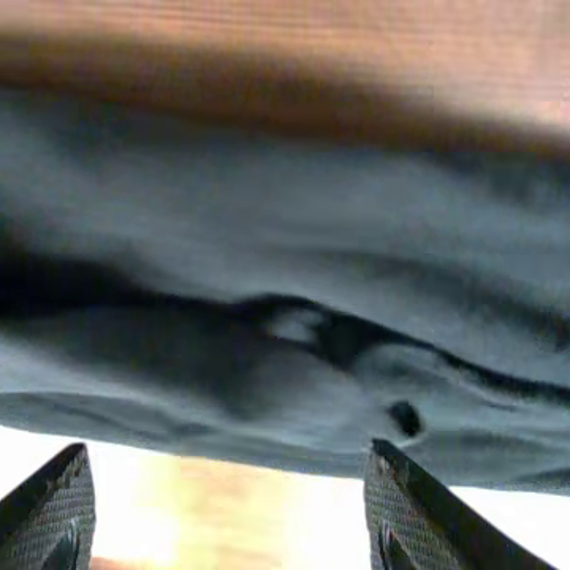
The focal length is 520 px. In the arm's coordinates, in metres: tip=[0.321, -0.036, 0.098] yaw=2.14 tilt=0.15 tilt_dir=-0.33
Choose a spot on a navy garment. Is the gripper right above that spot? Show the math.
Navy garment: at (32, 262)
Going straight down, the gripper lands at: (265, 228)
Error right in the image: about -0.094 m
Error up in the image: about -0.022 m
Image right, in the arm's axes = (cos(yaw), sin(yaw)) = (cos(2.14), sin(2.14)) = (-0.539, 0.842)
Image up, in the arm's axes = (-sin(yaw), cos(yaw)) = (-0.842, -0.539)
Move = error right * image right + error up * image up = -0.094 * (-0.539, 0.842) + (-0.022) * (-0.842, -0.539) = (0.069, -0.067) m
Target = tip + move = (0.321, -0.036) + (0.069, -0.067) = (0.390, -0.103) m
Distance to move = sqrt(0.069^2 + (-0.067)^2) = 0.096 m
Lined up (within 0.02 m)? 0.096 >= 0.02, so no
